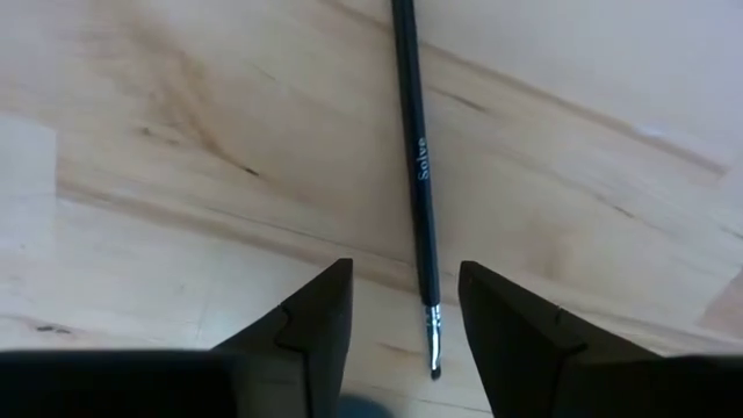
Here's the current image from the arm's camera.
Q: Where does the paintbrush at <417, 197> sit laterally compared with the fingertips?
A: It's 0.003 m to the right.
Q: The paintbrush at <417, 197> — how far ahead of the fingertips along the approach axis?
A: Looks like 0.008 m.
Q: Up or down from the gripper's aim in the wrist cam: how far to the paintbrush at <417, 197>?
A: 0.021 m up relative to the gripper axis.
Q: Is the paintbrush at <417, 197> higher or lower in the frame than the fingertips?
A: The paintbrush at <417, 197> is higher in the frame.
